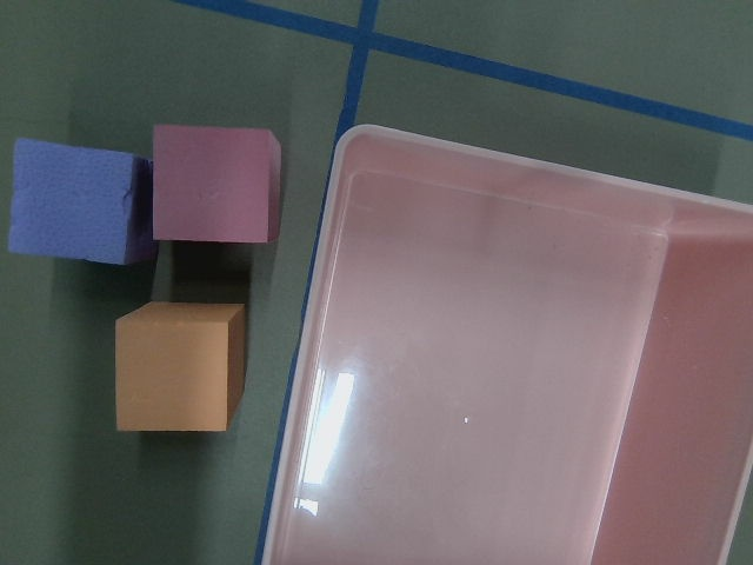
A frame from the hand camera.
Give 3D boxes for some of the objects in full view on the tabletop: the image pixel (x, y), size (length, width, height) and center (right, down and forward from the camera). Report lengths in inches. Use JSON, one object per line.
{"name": "blue cube", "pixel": [73, 203], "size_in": [2.5, 2.3, 2.4], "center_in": [-6.2, -1.8, 12.2]}
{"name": "orange cube", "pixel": [180, 366], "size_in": [2.5, 2.5, 2.3], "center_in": [-4.4, 1.8, 12.8]}

